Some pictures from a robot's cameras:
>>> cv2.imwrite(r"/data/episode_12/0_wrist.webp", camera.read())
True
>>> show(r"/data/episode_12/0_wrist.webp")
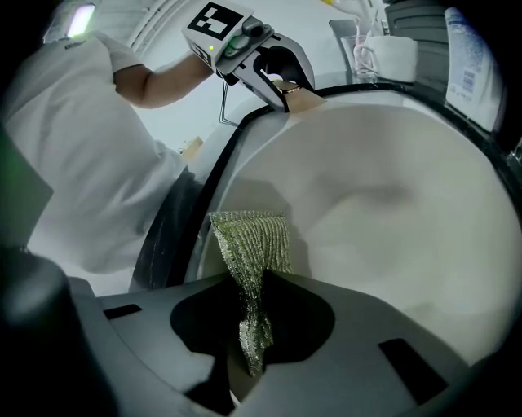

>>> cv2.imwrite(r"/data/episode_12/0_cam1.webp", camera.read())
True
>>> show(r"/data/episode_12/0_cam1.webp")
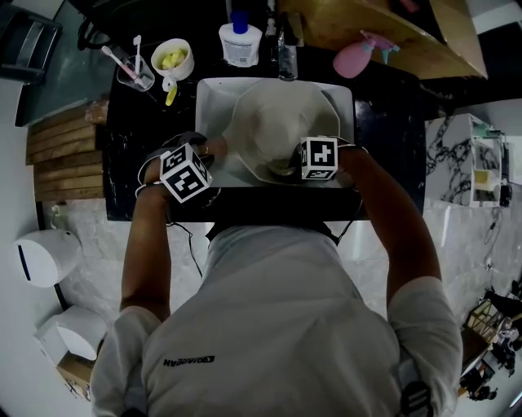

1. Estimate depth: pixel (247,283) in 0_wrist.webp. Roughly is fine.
0.09 metres
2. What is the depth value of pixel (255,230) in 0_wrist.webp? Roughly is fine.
0.10 metres
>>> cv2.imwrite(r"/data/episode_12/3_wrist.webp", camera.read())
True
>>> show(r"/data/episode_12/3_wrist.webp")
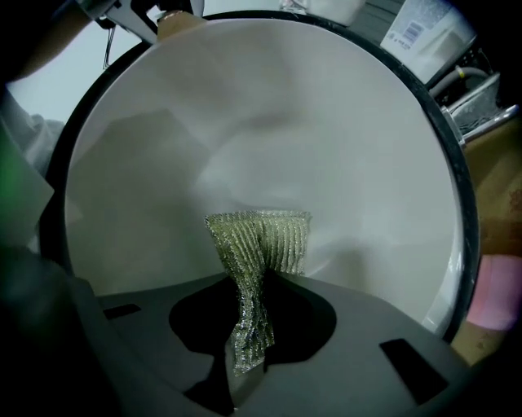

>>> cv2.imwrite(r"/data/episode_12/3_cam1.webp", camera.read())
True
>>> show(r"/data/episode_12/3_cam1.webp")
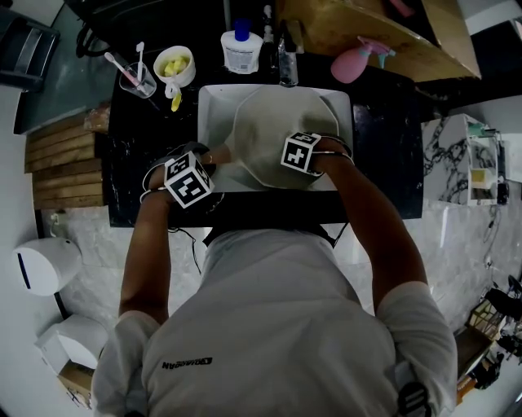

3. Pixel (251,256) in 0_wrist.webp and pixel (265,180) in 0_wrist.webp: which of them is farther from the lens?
pixel (265,180) in 0_wrist.webp
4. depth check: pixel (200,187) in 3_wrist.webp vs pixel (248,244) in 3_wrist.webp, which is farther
pixel (200,187) in 3_wrist.webp
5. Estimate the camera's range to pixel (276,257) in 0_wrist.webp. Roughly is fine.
0.11 metres
